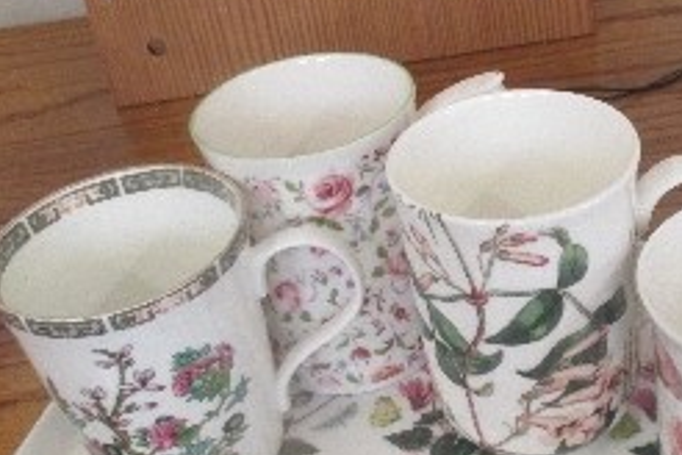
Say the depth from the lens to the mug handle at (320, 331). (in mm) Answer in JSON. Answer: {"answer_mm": 636}
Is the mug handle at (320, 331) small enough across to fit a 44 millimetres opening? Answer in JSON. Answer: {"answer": true}
